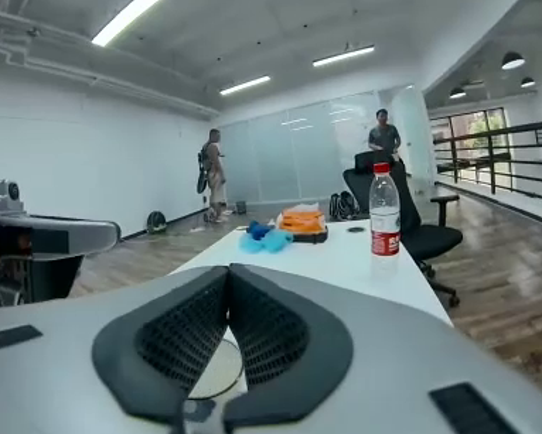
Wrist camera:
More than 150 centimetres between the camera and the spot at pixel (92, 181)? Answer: yes
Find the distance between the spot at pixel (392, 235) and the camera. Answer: 45 centimetres
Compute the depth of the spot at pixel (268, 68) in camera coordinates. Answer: 471 centimetres
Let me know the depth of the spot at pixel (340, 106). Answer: 463 centimetres
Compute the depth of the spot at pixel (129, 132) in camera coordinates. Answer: 326 centimetres
